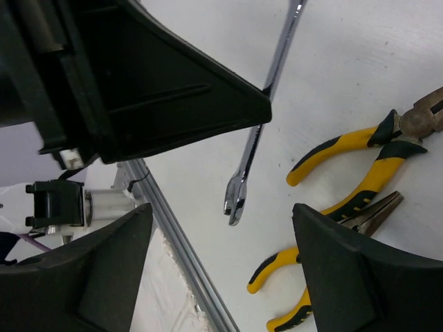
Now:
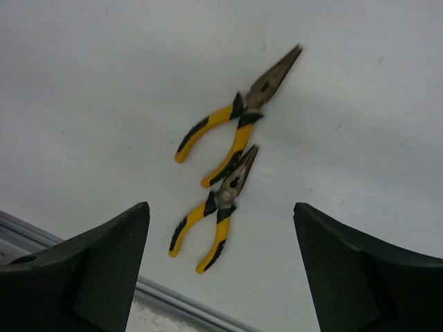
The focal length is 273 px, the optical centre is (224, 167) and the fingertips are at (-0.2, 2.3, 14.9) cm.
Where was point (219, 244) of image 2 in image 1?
[300, 309]
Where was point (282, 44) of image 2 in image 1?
out of view
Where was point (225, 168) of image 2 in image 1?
[339, 210]
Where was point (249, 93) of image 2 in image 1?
[409, 112]
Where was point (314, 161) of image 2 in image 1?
out of view
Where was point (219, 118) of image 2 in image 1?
[352, 141]
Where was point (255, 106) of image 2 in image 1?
[413, 132]
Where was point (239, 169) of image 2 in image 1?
[361, 217]
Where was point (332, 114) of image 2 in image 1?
out of view
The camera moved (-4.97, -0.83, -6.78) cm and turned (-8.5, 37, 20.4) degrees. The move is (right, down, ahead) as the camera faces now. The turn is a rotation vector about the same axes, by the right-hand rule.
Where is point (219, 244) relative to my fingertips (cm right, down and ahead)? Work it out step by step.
Same point in image 1: (300, 309)
Lens distortion: small
With the camera's turn undone = (300, 309) rotated by (8.5, -37, -20.4) degrees = (158, 257)
Shift in x = 158 - 219 = -61 px
Pixels from centre = 158 - 224 = -66 px
Depth = (focal length * move right - pixels from centre * move ahead) / shift = (273 * (-4.97) - (-66) * (-6.78)) / (-61) = (-1356.81 - 447.48) / (-61) = -1804.29 / (-61) = 29.6 cm
Right of the camera = (x - centre x) * depth / focal length = (219 - 224) * 29.6 / 273 = -0.5 cm
Down from the camera = (y - centre y) * depth / focal length = (244 - 167) * 29.6 / 273 = 8.3 cm
From the fingertips = (right, down, depth) - fingertips = (-0.5, 8.3, 29.6) - (-0.2, 2.3, 14.9) = (-0.3, 6.0, 14.7) cm
Between the fingers? no
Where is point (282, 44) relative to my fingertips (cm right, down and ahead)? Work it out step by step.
Same point in image 1: out of view, so can't triangulate
Depth ~ 24.5 cm
Right of the camera ~ 5.2 cm
Down from the camera ~ -11.2 cm
From the fingertips = (right, down, depth) - fingertips = (5.2, -11.2, 24.5) - (-0.2, 2.3, 14.9) = (5.4, -13.5, 9.6) cm
Between the fingers? no
